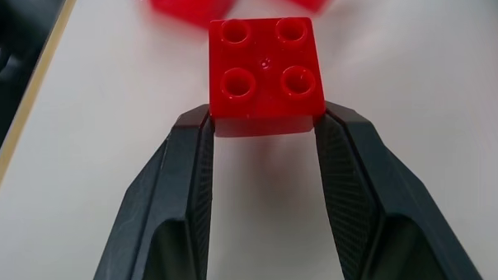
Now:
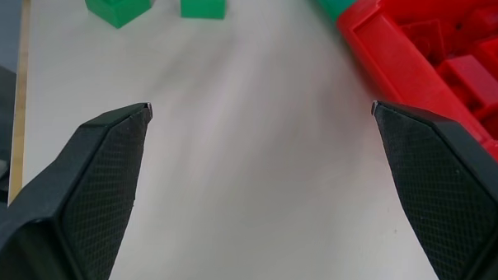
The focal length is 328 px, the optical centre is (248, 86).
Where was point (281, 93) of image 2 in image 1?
[388, 61]
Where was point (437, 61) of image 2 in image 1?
out of view
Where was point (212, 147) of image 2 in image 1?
hidden
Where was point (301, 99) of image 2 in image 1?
[418, 76]
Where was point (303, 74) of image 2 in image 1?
[430, 40]
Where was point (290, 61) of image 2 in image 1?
[413, 18]
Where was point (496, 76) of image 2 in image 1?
out of view
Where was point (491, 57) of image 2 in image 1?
out of view
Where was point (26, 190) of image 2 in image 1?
on the gripper
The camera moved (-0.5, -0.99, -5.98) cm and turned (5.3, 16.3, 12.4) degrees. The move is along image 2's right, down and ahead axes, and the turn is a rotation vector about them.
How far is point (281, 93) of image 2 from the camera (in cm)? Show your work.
In image 1: (388, 61)
Lens distortion: small
Without the rotation = (388, 61) rotated by (-5.3, -16.3, -12.4) degrees = (283, 74)
Shift in y = 74 − 93 = -19 px
Pixels from centre = 74 − 86 = -12 px
Depth = (focal length × move down − pixels from centre × move ahead) / shift = (328 × (-0.99) − (-12) × (-5.98)) / (-19) = (-324.72 − 71.76) / (-19) = -396.48 / (-19) = 20.9 cm
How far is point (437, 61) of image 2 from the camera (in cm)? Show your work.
In image 1: out of view, so can't triangulate
Depth by eye ≈ 20.2 cm
